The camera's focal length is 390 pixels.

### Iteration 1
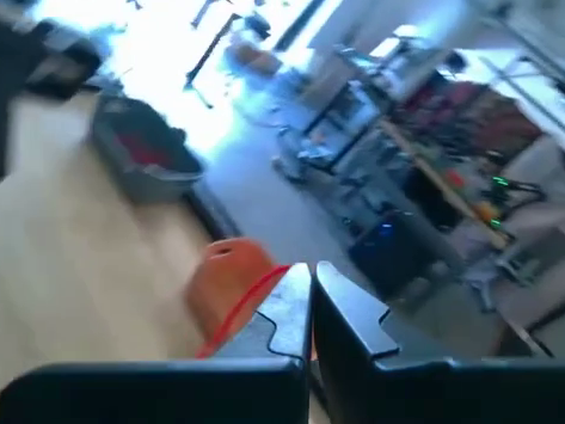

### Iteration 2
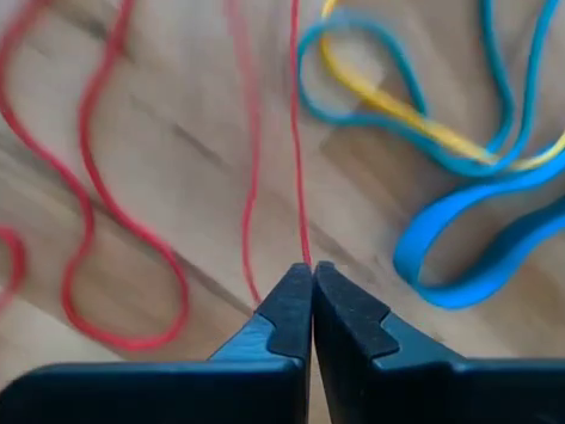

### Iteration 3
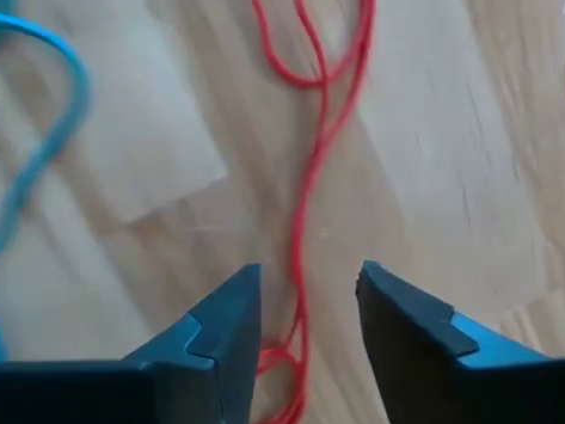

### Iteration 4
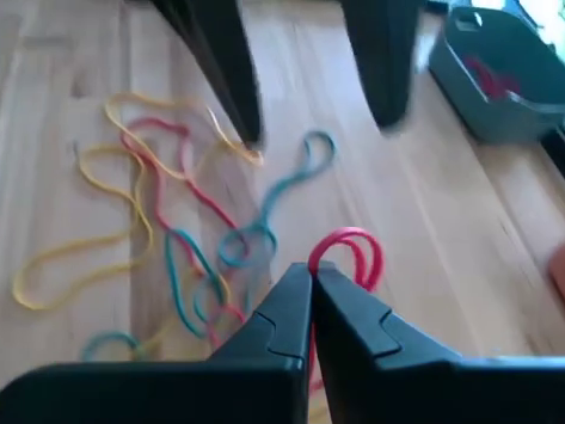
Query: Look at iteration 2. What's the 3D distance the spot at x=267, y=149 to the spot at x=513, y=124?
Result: 82 mm
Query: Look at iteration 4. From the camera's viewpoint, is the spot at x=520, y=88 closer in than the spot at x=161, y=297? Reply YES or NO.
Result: NO
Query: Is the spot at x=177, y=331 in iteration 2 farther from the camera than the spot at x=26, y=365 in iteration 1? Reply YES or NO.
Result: NO
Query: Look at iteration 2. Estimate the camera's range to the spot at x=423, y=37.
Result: 114 mm
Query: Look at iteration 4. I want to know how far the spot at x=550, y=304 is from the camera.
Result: 299 mm
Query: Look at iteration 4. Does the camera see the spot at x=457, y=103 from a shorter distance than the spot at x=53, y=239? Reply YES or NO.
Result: NO
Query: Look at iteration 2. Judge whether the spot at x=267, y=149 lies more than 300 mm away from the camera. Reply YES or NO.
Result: NO
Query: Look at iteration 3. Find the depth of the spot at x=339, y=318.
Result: 126 mm
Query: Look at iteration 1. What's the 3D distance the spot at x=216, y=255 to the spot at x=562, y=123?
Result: 3637 mm
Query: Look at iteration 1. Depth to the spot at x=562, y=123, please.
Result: 3120 mm
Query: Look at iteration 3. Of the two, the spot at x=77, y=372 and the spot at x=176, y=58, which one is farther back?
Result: the spot at x=176, y=58
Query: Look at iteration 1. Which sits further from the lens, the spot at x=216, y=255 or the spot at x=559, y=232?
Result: the spot at x=559, y=232
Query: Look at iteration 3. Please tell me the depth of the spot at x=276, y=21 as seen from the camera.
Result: 112 mm
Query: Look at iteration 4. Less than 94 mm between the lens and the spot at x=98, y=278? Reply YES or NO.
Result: NO
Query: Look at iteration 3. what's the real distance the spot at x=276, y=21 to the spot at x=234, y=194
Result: 51 mm
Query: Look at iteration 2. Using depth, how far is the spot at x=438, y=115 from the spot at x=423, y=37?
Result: 24 mm
